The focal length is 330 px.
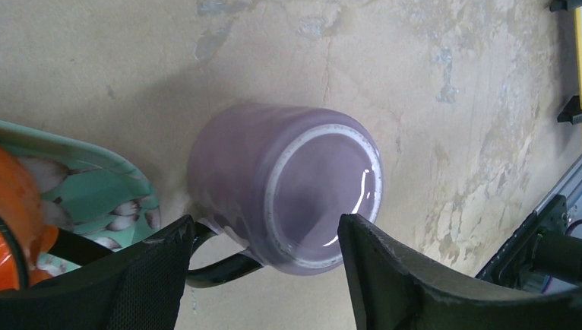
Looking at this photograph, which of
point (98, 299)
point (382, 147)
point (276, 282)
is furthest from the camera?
point (382, 147)

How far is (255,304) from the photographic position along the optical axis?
9.67 inches

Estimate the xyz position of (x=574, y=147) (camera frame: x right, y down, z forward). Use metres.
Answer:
(0.462, -0.028, 0.527)

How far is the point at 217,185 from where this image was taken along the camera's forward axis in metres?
0.163

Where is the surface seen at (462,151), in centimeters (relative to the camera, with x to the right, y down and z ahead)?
(18.9, -1.5, 35.9)

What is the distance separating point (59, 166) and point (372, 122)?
0.737ft

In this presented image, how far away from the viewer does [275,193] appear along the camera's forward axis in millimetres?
140

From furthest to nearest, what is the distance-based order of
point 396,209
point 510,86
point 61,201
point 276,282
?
1. point 510,86
2. point 396,209
3. point 276,282
4. point 61,201

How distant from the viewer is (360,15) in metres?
0.258

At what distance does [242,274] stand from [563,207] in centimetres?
57.7

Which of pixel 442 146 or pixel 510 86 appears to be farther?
pixel 510 86

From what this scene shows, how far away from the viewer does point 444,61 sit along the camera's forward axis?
1.051 ft

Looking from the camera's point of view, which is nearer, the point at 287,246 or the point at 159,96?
the point at 287,246

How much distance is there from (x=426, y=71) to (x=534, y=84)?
22.3cm

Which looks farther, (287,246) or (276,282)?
(276,282)

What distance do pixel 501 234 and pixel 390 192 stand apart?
245mm

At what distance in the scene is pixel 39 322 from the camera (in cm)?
5.6

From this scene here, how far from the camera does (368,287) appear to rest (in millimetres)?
115

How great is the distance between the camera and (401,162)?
309 millimetres

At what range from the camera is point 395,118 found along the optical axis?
11.65 inches

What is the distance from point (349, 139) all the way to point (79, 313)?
0.403ft

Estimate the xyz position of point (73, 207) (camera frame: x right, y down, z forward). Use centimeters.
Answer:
(-11.5, 2.3, 17.1)

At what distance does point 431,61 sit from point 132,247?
0.998 ft
